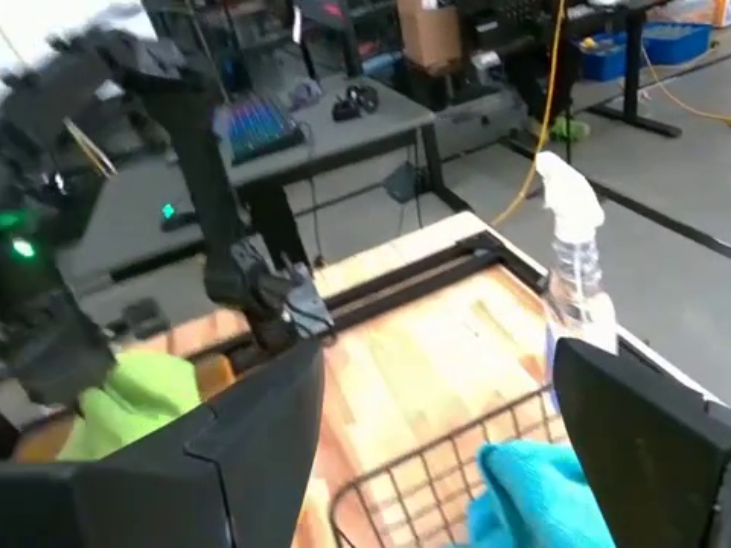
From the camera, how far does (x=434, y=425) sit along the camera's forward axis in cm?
56.8

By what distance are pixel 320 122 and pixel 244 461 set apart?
118.6 centimetres

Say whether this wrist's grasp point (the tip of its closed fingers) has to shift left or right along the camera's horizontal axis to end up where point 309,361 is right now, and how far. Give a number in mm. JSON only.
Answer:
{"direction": "left", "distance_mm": 28}

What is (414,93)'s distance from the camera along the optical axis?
2.683 meters

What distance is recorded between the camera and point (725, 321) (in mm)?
1651

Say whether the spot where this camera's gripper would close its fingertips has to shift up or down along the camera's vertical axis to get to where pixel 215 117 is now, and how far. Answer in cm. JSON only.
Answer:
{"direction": "up", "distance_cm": 19.8}

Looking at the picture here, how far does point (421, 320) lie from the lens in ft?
2.384

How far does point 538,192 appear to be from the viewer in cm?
269.0

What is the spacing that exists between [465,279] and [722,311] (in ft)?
4.788

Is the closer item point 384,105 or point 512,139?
point 384,105

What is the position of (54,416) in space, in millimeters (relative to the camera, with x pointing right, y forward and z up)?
(-416, 687, -191)

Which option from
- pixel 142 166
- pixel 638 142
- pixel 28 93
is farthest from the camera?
pixel 638 142

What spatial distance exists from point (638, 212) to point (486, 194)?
82.2 centimetres

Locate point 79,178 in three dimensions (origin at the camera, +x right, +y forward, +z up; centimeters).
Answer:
(-184.8, 332.7, 61.9)

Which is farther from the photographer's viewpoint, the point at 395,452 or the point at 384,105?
the point at 384,105

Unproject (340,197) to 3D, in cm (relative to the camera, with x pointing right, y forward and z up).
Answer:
(-15.1, 313.9, 48.5)

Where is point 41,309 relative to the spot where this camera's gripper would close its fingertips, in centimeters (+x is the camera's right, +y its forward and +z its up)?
(-27.6, 30.3, -1.0)

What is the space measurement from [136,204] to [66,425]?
0.742 metres

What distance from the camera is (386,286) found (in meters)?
0.805

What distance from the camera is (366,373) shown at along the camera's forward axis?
66.4cm

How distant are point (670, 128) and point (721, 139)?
286 millimetres

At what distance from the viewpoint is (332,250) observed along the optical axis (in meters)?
2.642

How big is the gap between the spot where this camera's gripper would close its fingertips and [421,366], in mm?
556

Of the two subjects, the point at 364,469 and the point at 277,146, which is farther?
the point at 277,146

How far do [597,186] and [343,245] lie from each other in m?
1.424

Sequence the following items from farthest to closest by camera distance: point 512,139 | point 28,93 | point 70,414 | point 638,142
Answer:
point 512,139 > point 638,142 > point 70,414 > point 28,93

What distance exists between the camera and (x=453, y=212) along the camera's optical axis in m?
2.707
